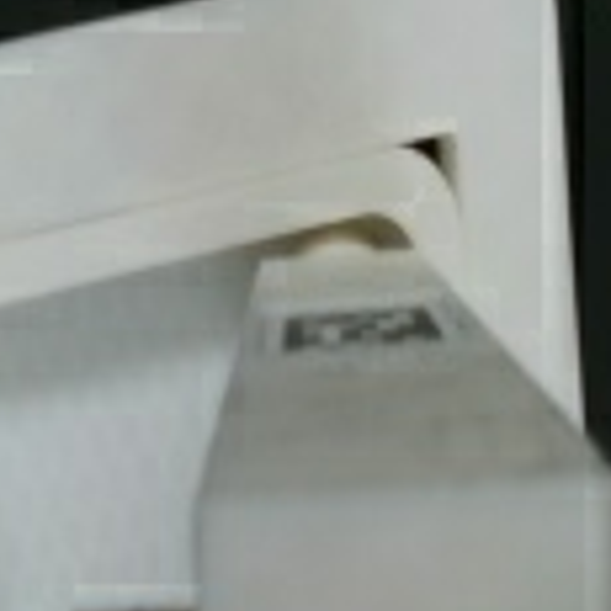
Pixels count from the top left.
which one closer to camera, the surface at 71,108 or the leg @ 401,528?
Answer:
the leg @ 401,528
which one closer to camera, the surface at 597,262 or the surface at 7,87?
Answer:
the surface at 7,87
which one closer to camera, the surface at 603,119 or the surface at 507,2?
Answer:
the surface at 507,2
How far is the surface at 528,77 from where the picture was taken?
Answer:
around 15.8 cm
